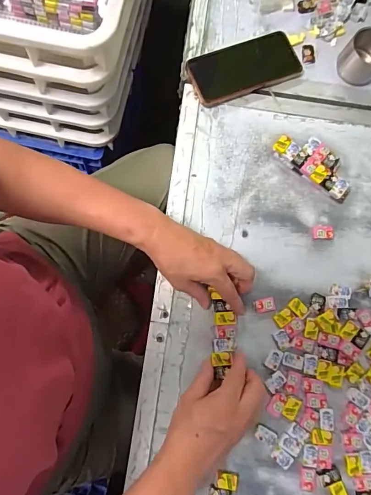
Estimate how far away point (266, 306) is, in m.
0.486
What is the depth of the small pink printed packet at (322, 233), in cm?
51.3
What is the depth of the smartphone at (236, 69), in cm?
55.4
